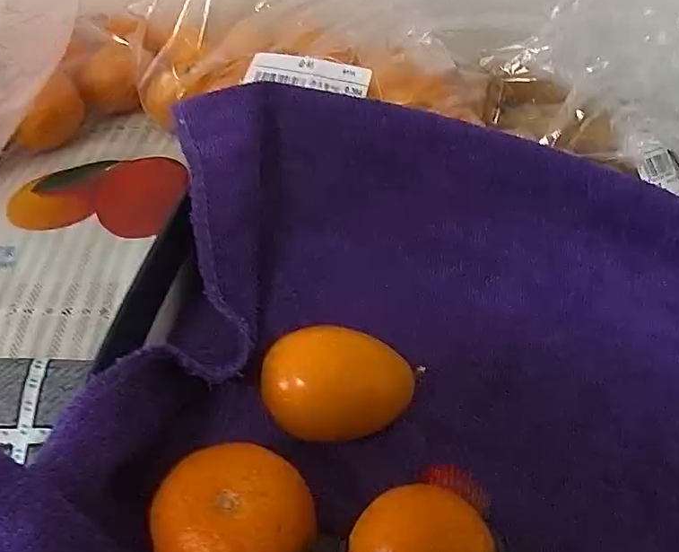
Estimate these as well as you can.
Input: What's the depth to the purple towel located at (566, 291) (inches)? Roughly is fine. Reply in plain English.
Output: Seen from the camera, the purple towel located at (566, 291) lies at a depth of 8 in.
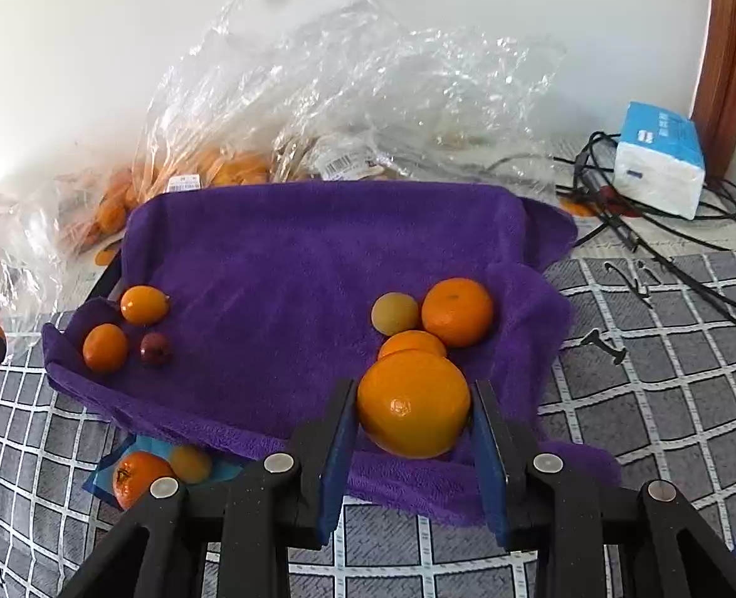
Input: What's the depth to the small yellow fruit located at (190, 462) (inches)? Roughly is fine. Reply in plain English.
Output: Seen from the camera, the small yellow fruit located at (190, 462) lies at a depth of 7 in.
